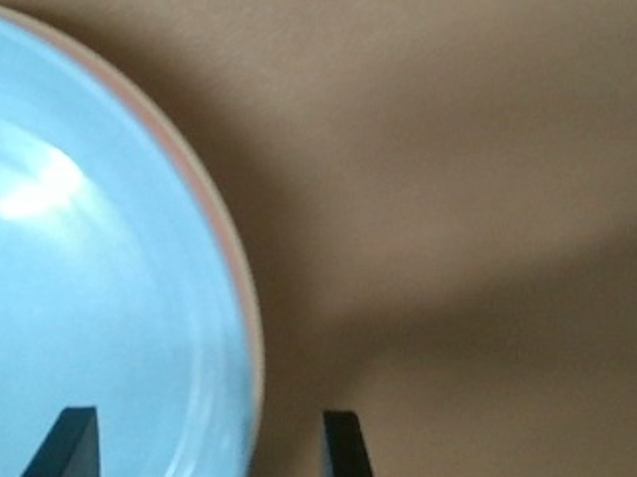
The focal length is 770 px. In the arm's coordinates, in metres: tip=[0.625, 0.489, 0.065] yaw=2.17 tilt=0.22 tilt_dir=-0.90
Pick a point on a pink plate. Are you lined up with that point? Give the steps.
Pink plate: at (232, 270)
Going straight down, the gripper lands at: (245, 397)
Offset right in the image ≈ -0.002 m
Offset up in the image ≈ 0.032 m
Image right, in the arm's axes = (cos(yaw), sin(yaw)) = (cos(2.17), sin(2.17)) = (-0.564, 0.826)
Image up, in the arm's axes = (-sin(yaw), cos(yaw)) = (-0.826, -0.564)
Move = offset right × image right + offset up × image up = -0.002 × (-0.564, 0.826) + 0.032 × (-0.826, -0.564) = (-0.025, -0.020) m
Target = tip + move = (0.625, 0.489) + (-0.025, -0.020) = (0.600, 0.469) m
Distance to move = √((-0.025)² + (-0.020)²) = 0.032 m
Lined up (within 0.02 m)? 0.032 ≥ 0.02, so no
